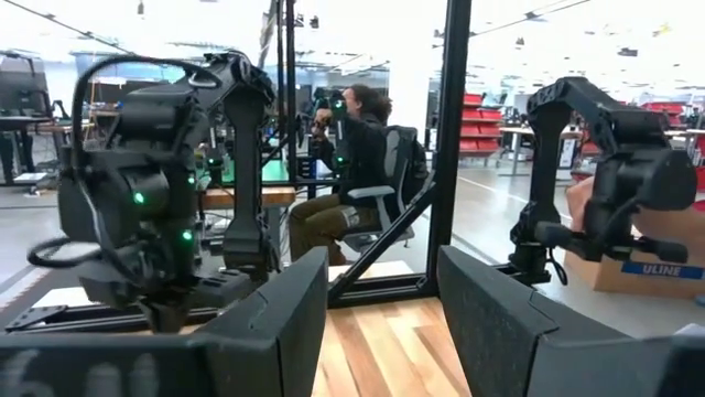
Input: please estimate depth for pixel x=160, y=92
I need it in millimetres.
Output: ~363 millimetres.
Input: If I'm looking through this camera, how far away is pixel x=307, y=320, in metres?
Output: ~0.075 metres.
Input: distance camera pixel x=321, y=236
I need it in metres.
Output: ~1.978 metres.
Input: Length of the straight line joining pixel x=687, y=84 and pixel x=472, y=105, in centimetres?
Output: ~261.7 centimetres.
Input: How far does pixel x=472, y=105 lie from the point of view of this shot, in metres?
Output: ~5.347 metres.
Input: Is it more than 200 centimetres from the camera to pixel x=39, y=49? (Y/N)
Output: Y.
